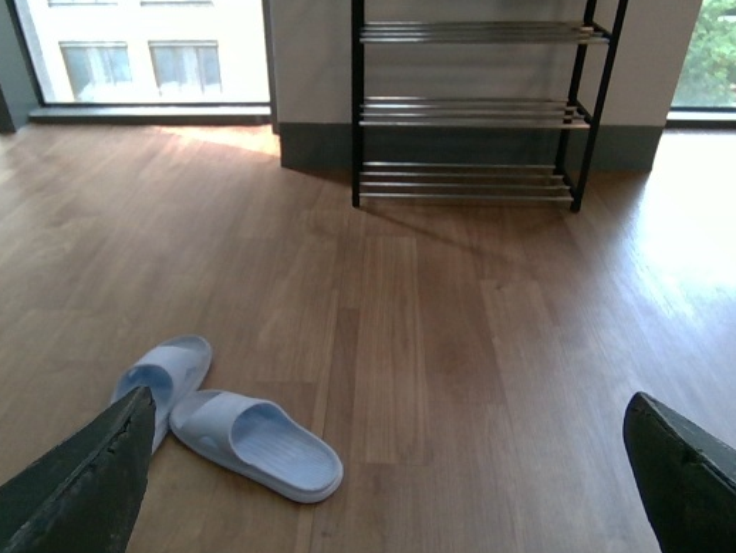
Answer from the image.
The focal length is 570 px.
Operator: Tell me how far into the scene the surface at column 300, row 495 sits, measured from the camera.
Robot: ~643 millimeters
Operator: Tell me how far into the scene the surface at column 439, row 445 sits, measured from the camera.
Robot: ~725 millimeters
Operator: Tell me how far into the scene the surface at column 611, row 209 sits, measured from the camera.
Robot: ~1312 millimeters
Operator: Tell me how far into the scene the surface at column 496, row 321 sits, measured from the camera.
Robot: ~938 millimeters
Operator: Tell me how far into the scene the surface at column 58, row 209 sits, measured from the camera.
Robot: ~1287 millimeters
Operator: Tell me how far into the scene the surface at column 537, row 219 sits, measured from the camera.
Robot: ~1265 millimeters
